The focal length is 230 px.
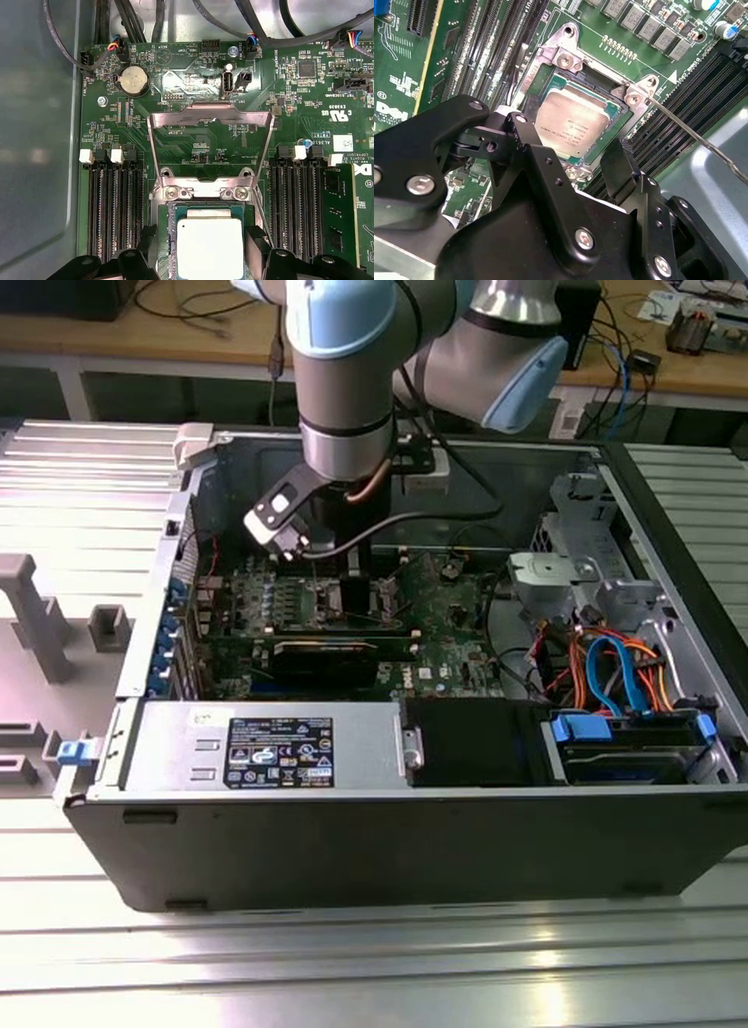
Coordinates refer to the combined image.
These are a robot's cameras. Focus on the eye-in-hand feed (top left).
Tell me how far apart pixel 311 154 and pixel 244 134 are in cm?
4.4

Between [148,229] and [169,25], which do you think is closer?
[148,229]

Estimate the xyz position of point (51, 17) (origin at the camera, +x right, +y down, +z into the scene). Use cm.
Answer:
(-8.1, -7.6, 13.7)

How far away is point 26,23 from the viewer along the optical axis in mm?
117

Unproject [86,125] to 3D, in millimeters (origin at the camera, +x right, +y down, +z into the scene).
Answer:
(-73, -13, 167)

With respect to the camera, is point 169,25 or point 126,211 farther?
point 169,25

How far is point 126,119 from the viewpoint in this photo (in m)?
0.166

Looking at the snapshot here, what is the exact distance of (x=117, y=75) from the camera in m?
0.161

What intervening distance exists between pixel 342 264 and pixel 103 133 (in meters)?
0.154

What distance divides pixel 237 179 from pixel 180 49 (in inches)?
3.99

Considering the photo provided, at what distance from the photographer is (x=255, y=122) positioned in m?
0.159

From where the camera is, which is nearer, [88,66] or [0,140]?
[0,140]

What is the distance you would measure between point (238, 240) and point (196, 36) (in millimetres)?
153

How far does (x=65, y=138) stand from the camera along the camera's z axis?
15.3 cm

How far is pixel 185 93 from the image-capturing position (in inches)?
6.52

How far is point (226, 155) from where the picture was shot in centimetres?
16.1

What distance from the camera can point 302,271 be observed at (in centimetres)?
8.9
